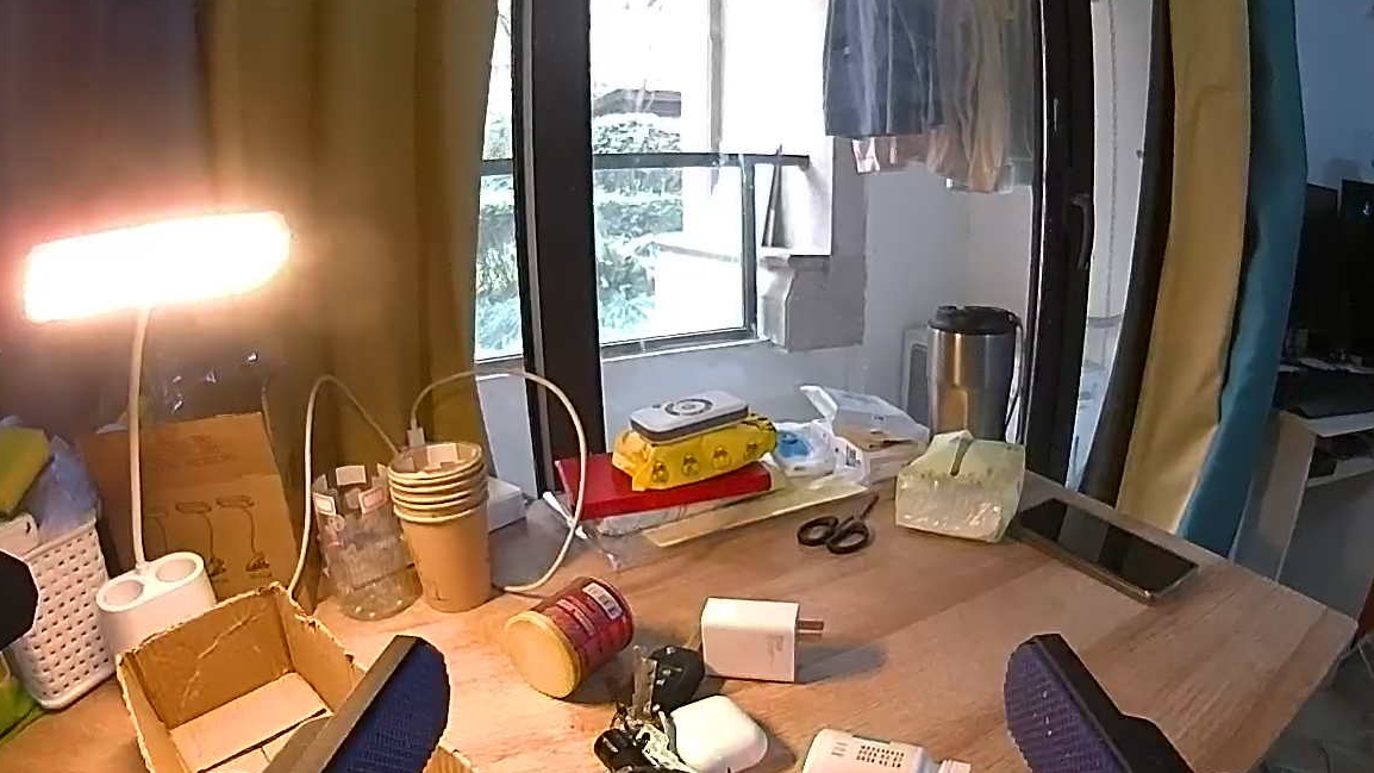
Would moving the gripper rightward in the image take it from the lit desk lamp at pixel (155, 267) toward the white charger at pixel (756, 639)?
Yes.
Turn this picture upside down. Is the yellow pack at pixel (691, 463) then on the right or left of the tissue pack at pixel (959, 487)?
Right.
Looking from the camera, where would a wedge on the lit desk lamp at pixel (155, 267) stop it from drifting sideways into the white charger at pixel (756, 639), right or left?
Right.
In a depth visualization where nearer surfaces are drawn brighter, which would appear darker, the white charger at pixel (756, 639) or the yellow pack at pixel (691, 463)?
The yellow pack.
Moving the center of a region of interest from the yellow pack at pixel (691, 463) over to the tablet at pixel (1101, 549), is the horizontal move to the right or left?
Right.
